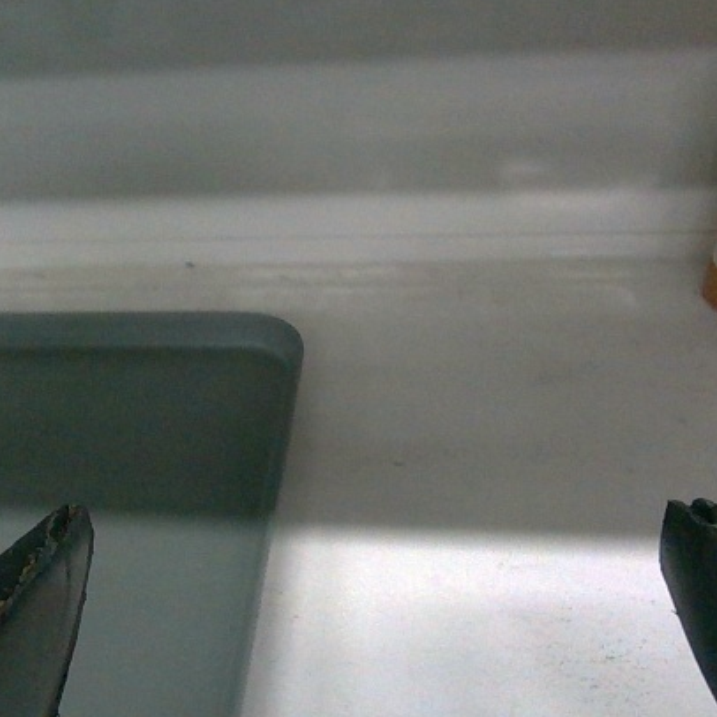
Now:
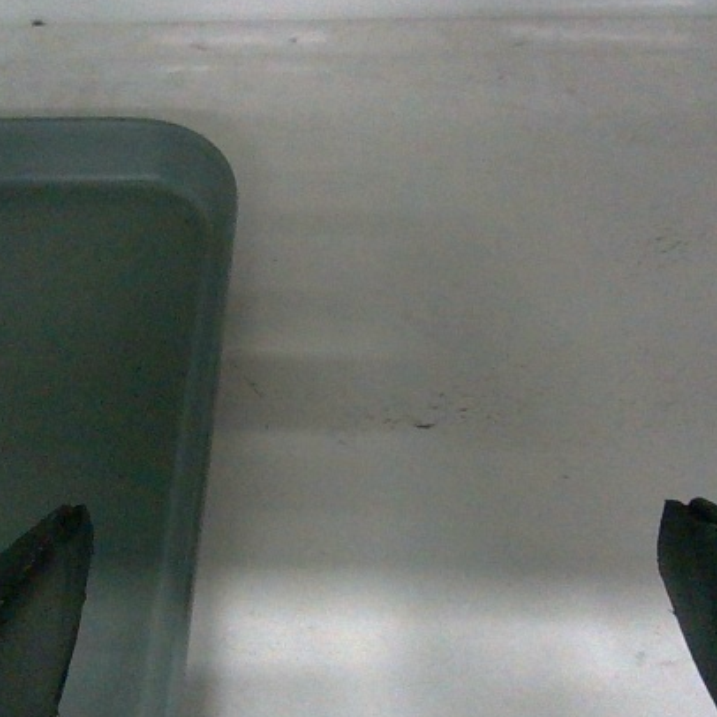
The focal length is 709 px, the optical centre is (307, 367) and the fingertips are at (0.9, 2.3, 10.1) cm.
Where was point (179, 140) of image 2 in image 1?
[273, 325]
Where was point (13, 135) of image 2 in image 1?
[180, 321]
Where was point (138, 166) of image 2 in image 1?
[247, 338]
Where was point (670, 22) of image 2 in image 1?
[569, 265]
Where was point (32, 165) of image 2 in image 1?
[184, 336]
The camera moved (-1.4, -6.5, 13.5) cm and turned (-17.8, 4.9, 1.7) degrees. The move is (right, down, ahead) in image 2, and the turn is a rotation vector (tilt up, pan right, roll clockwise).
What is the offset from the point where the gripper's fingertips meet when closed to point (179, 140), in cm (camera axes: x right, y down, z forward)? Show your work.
Same point in image 1: (273, 325)
Lens distortion: small
Without the rotation = (273, 325) rotated by (17.8, -4.9, -1.7) degrees = (202, 93)
Parallax in y = 93 - 140 = -47 px
Pixels from centre = 93 - 367 = -274 px
Depth = (focal length * move down - pixels from centre * move ahead) / parallax = (709 * (-6.5) - (-274) * 13.5) / (-47) = (-4608.5 - (-3699)) / (-47) = -909.5 / (-47) = 19.4 cm
Right of the camera = (x - centre x) * depth / focal length = (179 - 307) * 19.4 / 709 = -3.5 cm
Down from the camera = (y - centre y) * depth / focal length = (140 - 367) * 19.4 / 709 = -6.2 cm
Offset = (right, down, depth) - fingertips = (-3.5, -6.2, 19.4) - (0.9, 2.3, 10.1) = (-4.4, -8.5, 9.3) cm
Would the fingertips close on that exact spot? no
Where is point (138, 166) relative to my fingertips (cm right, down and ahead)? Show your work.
Same point in image 1: (247, 338)
Lens distortion: small
Without the rotation = (247, 338) rotated by (17.8, -4.9, -1.7) degrees = (175, 108)
Parallax in y = 108 - 166 = -58 px
Pixels from centre = 108 - 367 = -259 px
Depth = (focal length * move down - pixels from centre * move ahead) / parallax = (709 * (-6.5) - (-259) * 13.5) / (-58) = (-4608.5 - (-3496.5)) / (-58) = -1112 / (-58) = 19.2 cm
Right of the camera = (x - centre x) * depth / focal length = (138 - 307) * 19.2 / 709 = -4.6 cm
Down from the camera = (y - centre y) * depth / focal length = (166 - 367) * 19.2 / 709 = -5.4 cm
Offset = (right, down, depth) - fingertips = (-4.6, -5.4, 19.2) - (0.9, 2.3, 10.1) = (-5.5, -7.7, 9.1) cm
Would the fingertips close on that exact spot? no
